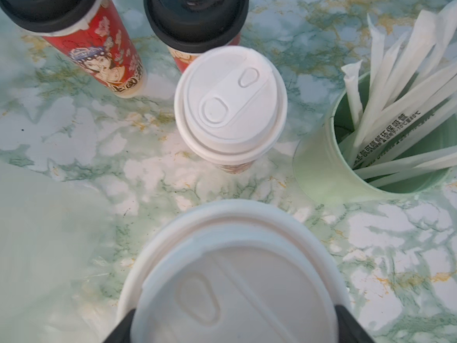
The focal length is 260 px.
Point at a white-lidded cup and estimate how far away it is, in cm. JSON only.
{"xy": [230, 93], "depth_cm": 19.8}
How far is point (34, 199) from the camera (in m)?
0.358
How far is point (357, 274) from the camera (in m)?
0.345
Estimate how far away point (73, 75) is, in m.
0.386
